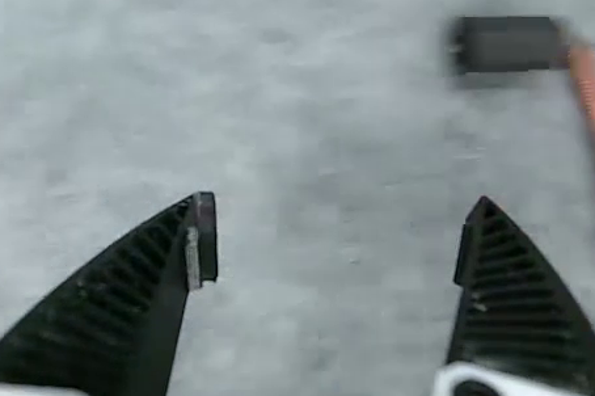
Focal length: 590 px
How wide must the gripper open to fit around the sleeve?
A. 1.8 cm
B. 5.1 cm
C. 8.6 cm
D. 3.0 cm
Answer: A
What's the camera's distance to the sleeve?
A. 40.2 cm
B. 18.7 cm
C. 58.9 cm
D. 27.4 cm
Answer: B
